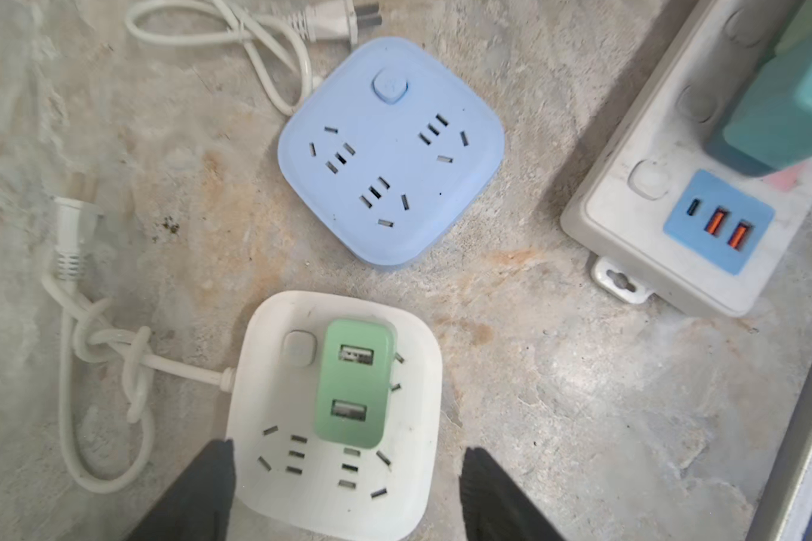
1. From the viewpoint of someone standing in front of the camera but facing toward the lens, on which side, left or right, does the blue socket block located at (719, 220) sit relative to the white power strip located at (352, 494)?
Left.
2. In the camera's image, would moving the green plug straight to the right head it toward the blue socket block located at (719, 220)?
Yes.
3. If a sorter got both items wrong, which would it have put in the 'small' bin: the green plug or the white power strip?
The white power strip.
